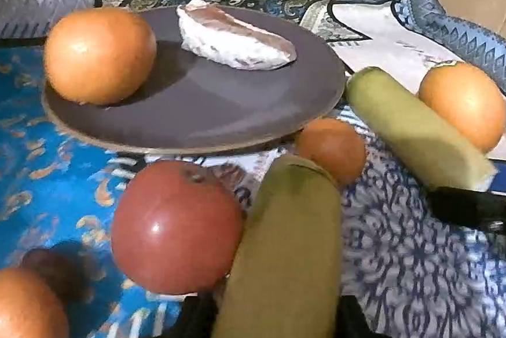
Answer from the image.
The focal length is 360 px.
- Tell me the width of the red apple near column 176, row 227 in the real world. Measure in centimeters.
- 4.2 centimeters.
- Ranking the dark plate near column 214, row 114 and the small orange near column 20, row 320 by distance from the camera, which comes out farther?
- The dark plate.
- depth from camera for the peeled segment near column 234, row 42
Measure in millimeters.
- 212 millimeters.
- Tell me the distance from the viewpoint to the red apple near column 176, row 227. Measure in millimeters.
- 101 millimeters.
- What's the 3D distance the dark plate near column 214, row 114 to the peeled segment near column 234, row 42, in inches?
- 2.3 inches.
